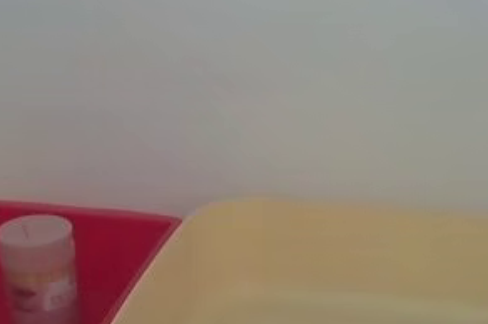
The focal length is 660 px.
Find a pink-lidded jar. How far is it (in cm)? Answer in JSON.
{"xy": [35, 246], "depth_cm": 39.6}
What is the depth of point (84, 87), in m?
0.53
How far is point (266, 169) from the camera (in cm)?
51.5
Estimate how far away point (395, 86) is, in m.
0.46
